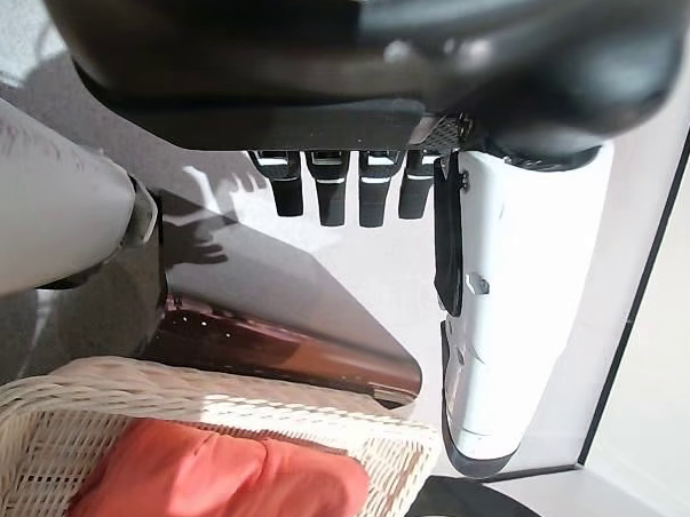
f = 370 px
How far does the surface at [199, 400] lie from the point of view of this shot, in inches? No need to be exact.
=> Approx. 9 in.
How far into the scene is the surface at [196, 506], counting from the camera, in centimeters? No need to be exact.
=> Approx. 25 cm.
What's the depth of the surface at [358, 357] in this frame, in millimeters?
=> Approx. 390 mm.
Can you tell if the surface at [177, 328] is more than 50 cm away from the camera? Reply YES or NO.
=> NO.
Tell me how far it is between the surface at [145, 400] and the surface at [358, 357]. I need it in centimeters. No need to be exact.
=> Approx. 22 cm.
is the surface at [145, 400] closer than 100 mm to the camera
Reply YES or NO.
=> NO.
